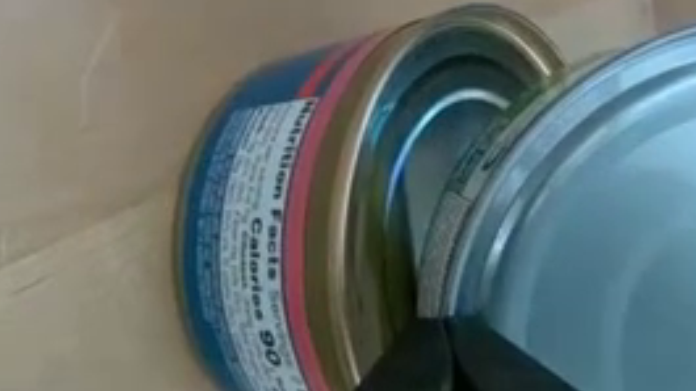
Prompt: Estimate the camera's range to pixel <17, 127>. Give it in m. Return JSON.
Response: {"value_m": 0.129}

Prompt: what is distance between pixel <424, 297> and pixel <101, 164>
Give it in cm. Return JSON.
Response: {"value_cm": 5.9}

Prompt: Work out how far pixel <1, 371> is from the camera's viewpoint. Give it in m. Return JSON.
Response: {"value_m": 0.127}

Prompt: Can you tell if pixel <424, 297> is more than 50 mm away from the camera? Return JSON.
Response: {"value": true}

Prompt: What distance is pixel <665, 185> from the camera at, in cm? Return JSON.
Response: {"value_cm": 11.2}

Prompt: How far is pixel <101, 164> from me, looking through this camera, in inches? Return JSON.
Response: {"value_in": 5.5}

